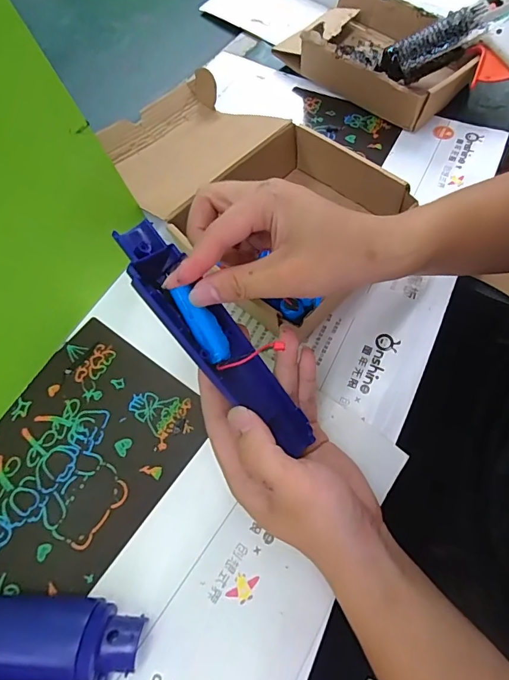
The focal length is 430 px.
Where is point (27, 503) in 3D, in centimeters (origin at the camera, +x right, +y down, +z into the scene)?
(-14.8, 10.3, 33.0)

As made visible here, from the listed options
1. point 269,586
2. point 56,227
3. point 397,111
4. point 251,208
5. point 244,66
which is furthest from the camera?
point 244,66

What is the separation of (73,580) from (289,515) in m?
0.155

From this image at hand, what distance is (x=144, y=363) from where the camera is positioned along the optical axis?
361mm

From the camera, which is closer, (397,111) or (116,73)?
(397,111)

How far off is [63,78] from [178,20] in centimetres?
18.0

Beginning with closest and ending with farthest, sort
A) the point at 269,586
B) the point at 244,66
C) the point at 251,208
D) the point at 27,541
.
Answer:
1. the point at 251,208
2. the point at 269,586
3. the point at 27,541
4. the point at 244,66

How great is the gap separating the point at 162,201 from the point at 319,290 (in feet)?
0.646

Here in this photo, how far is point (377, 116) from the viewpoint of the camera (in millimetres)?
438

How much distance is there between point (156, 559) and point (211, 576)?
0.037 m

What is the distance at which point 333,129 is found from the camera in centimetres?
44.2

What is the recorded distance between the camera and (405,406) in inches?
12.74

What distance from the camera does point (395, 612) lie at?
0.255 m

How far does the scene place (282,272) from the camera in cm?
23.7

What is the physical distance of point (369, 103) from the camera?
1.420ft

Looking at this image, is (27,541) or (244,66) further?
(244,66)

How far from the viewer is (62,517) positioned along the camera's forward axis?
1.066 ft

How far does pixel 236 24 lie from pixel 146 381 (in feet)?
1.634

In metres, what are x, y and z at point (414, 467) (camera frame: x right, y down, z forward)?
(0.160, 0.118, 0.429)

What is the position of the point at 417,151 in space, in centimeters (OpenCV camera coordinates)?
(17.5, -20.4, 41.7)

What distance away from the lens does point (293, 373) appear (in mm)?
283

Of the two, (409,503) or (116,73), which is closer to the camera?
(409,503)

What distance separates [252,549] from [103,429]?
0.136 m
